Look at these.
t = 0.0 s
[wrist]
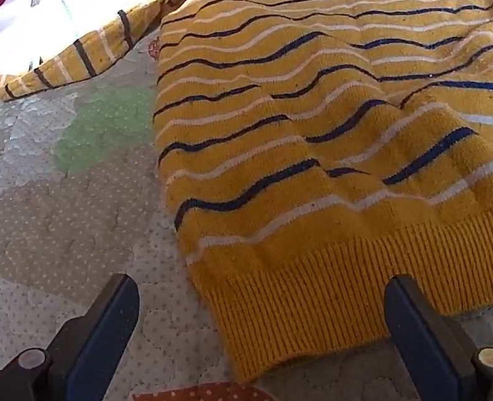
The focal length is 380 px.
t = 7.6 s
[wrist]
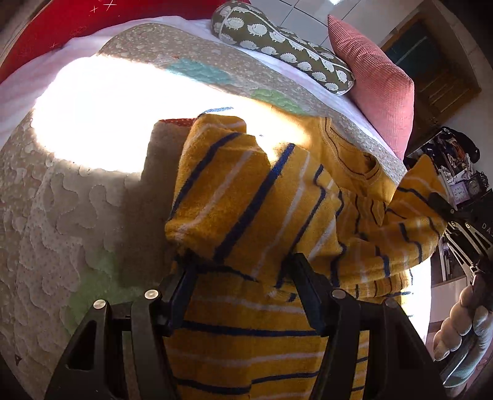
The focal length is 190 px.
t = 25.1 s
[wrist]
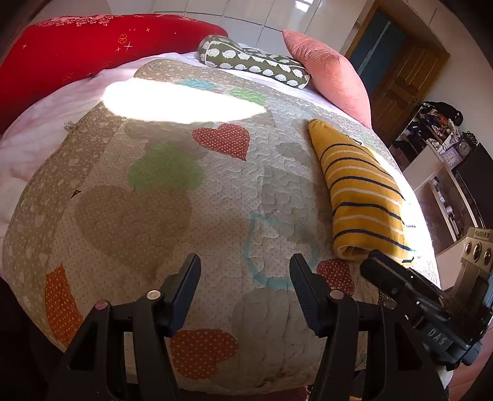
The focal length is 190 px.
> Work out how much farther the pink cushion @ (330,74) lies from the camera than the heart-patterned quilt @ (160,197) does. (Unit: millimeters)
249 millimeters
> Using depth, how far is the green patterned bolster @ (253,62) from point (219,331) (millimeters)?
682 millimeters
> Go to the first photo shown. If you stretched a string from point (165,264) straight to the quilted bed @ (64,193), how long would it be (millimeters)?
92 millimeters
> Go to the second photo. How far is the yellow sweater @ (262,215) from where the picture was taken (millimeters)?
112 millimeters
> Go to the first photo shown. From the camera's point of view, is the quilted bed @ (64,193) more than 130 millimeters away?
yes
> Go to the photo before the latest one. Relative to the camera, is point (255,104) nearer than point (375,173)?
yes
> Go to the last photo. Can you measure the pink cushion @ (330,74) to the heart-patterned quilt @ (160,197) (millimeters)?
593 millimeters
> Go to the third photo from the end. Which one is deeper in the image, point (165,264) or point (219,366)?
point (165,264)
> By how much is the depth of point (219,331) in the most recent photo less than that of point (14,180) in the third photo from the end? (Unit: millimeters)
101 millimeters
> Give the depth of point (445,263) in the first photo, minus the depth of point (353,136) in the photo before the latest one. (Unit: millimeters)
-198 millimeters
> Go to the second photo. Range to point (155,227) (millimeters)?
120 millimeters
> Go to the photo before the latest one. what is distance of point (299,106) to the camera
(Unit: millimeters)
265 millimeters
